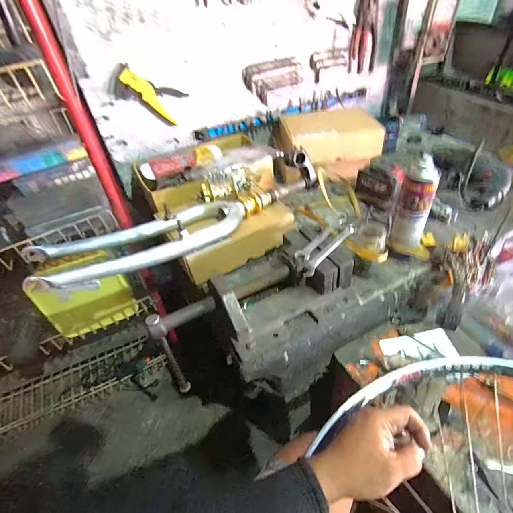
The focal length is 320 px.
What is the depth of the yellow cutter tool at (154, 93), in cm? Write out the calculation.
Opposite edges: (121, 64), (185, 96)
Real size across the line of sight ≈ 18.0 cm
Size in pixels = √((185 − 121)² + (96 − 64)²) = 72 px
Depth = focal length × real size ÷ size in pixels = 320 × 18.0 ÷ 72 = 80.0 cm
